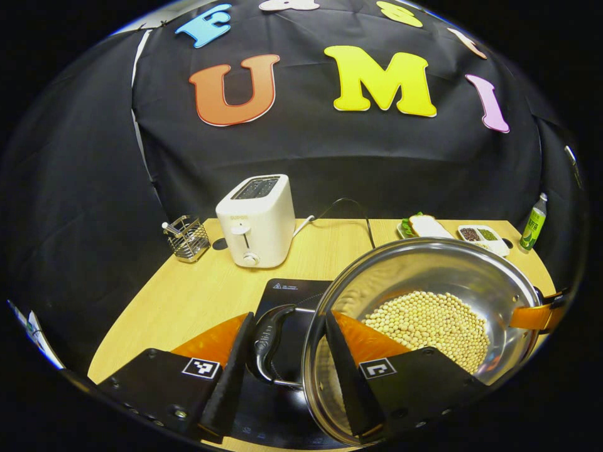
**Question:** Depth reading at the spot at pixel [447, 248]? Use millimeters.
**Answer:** 197 millimetres

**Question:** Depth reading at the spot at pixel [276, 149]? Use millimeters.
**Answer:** 549 millimetres

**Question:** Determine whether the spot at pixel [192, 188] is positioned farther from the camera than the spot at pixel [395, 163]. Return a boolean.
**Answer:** true

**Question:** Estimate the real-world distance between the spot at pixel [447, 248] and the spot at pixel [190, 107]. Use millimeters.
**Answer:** 752 millimetres

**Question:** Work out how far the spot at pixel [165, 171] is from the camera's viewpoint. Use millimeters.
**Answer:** 578 millimetres

